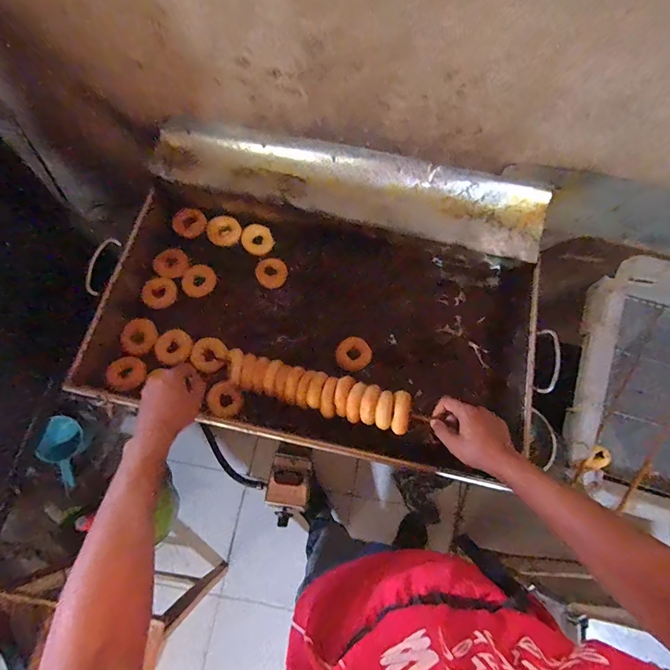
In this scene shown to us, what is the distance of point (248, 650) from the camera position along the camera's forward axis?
127.0 cm

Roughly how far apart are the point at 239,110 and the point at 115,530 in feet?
2.362

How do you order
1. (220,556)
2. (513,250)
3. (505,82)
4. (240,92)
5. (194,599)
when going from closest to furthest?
(505,82)
(240,92)
(513,250)
(194,599)
(220,556)

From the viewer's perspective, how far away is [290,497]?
846 millimetres

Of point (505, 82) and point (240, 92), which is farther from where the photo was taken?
point (240, 92)

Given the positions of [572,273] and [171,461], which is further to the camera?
[171,461]

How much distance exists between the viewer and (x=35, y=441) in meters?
1.073

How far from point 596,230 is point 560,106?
0.375 meters

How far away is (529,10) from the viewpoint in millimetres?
492

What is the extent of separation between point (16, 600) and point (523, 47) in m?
1.405

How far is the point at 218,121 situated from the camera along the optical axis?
777mm

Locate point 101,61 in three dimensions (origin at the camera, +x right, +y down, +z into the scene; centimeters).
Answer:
(-41.6, -48.7, 68.5)

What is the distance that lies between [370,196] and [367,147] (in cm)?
10.0

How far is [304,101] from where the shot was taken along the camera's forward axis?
2.268 ft

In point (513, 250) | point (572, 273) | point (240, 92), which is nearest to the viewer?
point (240, 92)

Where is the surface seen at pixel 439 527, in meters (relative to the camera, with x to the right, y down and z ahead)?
(0.380, 0.698, 1.394)

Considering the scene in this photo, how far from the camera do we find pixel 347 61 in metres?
0.613

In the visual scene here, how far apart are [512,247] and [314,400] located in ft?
1.670

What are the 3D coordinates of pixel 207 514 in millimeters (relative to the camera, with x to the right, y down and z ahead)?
(-456, 644, 1378)

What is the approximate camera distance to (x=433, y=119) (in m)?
0.680

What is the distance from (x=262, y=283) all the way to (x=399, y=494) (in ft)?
3.325

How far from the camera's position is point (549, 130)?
66.8 cm

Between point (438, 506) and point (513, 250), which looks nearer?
point (513, 250)
